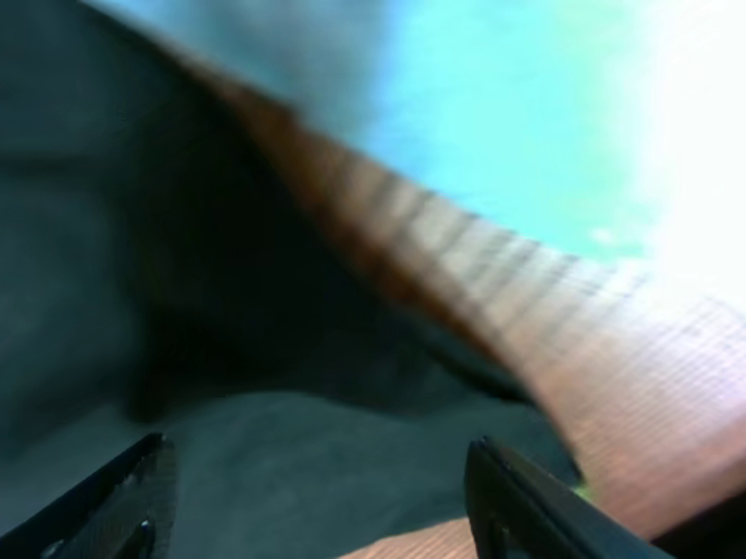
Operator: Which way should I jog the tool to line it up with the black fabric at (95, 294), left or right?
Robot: left
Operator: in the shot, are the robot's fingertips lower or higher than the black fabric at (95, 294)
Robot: lower
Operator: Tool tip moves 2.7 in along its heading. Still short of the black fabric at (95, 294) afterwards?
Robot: no
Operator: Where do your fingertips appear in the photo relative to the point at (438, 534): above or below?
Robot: above
